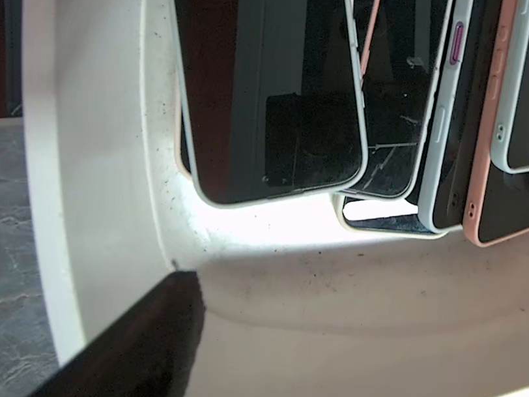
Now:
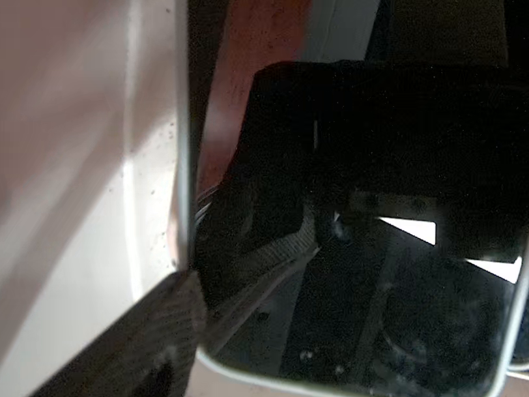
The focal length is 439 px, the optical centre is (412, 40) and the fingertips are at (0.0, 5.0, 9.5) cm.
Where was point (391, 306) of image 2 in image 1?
[301, 133]
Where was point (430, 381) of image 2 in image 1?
[331, 168]
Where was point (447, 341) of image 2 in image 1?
[333, 141]
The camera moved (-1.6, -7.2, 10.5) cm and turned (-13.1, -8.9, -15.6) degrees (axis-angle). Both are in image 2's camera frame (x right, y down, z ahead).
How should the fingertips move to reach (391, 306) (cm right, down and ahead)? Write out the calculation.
Same point in image 1: (301, 133)
Lens distortion: small
Without the rotation = (301, 133) rotated by (13.1, 8.9, 15.6) degrees = (365, 8)
Parallax in y = 8 - 306 = -298 px
Pixels from centre = 8 - 40 = -32 px
Depth = (focal length * move down - pixels from centre * move ahead) / parallax = (439 * (-7.2) - (-32) * 10.5) / (-298) = (-3160.8 - (-336)) / (-298) = -2824.8 / (-298) = 9.5 cm
Right of the camera ~ -0.4 cm
Down from the camera ~ 5.4 cm
From the fingertips = (right, down, depth) - fingertips = (-0.4, 5.4, 9.5) - (0.0, 5.0, 9.5) = (-0.4, 0.4, 0.0) cm
Between the fingers? yes
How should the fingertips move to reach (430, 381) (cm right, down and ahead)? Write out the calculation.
Same point in image 1: (331, 168)
Lens distortion: small
Without the rotation = (331, 168) rotated by (13.1, 8.9, 15.6) degrees = (385, 48)
Parallax in y = 48 - 381 = -333 px
Pixels from centre = 48 - 40 = 8 px
Depth = (focal length * move down - pixels from centre * move ahead) / parallax = (439 * (-7.2) - 8 * 10.5) / (-333) = (-3160.8 - 84) / (-333) = -3244.8 / (-333) = 9.7 cm
Right of the camera ~ 0.4 cm
Down from the camera ~ 7.1 cm
From the fingertips = (right, down, depth) - fingertips = (0.4, 7.1, 9.7) - (0.0, 5.0, 9.5) = (0.4, 2.1, 0.2) cm
Between the fingers? no
